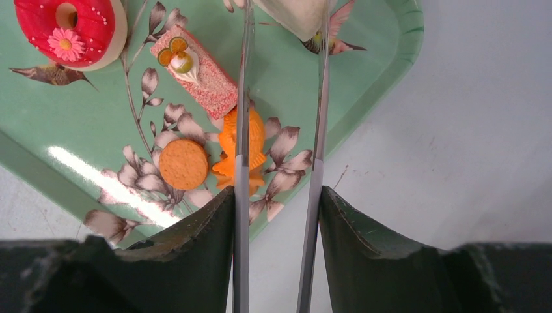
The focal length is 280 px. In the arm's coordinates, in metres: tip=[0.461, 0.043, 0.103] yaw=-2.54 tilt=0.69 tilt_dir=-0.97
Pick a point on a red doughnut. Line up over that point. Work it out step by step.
Red doughnut: pixel (86, 22)
Going straight down, the gripper lands at: (278, 157)
Offset right in the picture ≈ -0.127 m
Offset up in the picture ≈ 0.101 m
Picture right, in the arm's axes = (cos(yaw), sin(yaw)) = (cos(-2.54), sin(-2.54)) = (-0.824, -0.566)
Picture up, in the arm's axes = (-sin(yaw), cos(yaw)) = (0.566, -0.824)
Move = offset right × picture right + offset up × picture up = -0.127 × (-0.824, -0.566) + 0.101 × (0.566, -0.824) = (0.162, -0.011) m
New position = tip + move = (0.461, 0.043) + (0.162, -0.011) = (0.623, 0.032) m
Length of the move = √(0.162² + (-0.011)²) = 0.162 m
Lined up before the move (within 0.02 m)? 0.162 ≥ 0.02, so no
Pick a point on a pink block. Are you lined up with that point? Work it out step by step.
Pink block: pixel (213, 94)
Going straight down, the gripper lands at: (278, 157)
Offset right in the picture ≈ -0.044 m
Offset up in the picture ≈ 0.052 m
Picture right, in the arm's axes = (cos(yaw), sin(yaw)) = (cos(-2.54), sin(-2.54)) = (-0.824, -0.566)
Picture up, in the arm's axes = (-sin(yaw), cos(yaw)) = (0.566, -0.824)
Move = offset right × picture right + offset up × picture up = -0.044 × (-0.824, -0.566) + 0.052 × (0.566, -0.824) = (0.066, -0.018) m
New position = tip + move = (0.461, 0.043) + (0.066, -0.018) = (0.527, 0.025) m
Length of the move = √(0.066² + (-0.018)²) = 0.068 m
Lined up (within 0.02 m)? 0.068 ≥ 0.02, so no
